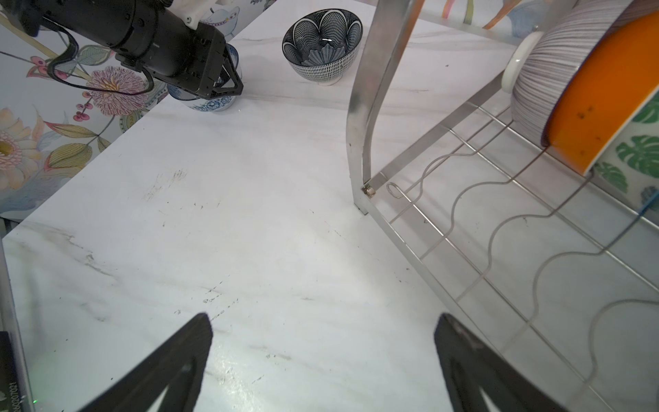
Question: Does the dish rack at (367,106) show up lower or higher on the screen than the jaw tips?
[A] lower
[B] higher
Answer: [B]

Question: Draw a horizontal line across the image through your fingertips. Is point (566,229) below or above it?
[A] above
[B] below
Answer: [A]

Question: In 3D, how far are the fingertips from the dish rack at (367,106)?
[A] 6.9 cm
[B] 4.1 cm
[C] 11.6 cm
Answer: [C]

